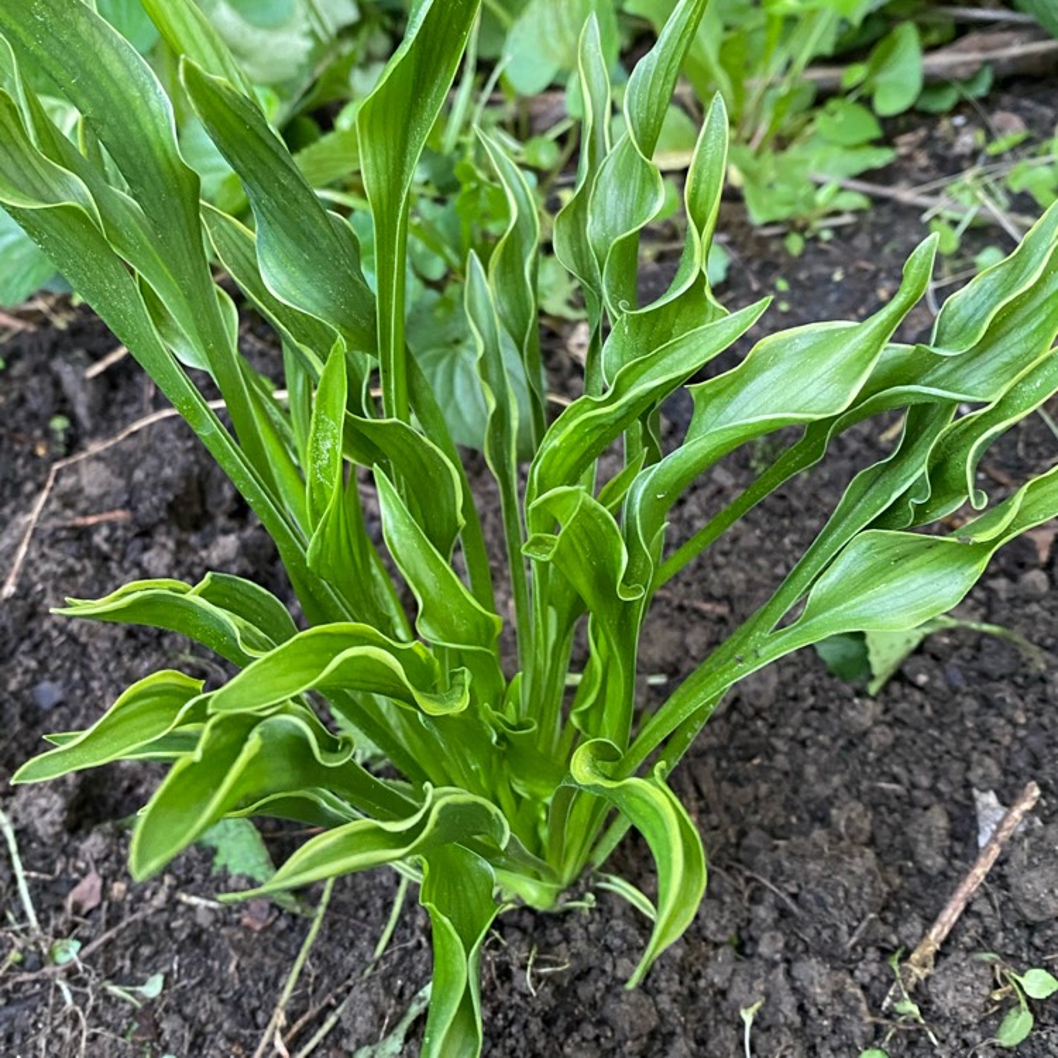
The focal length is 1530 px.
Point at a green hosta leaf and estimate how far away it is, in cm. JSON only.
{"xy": [772, 398], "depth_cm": 46.8}
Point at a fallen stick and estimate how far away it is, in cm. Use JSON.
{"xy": [961, 896], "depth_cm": 57.8}
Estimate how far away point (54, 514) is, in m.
0.754
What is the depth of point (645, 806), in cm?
43.3
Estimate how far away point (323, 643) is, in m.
0.419
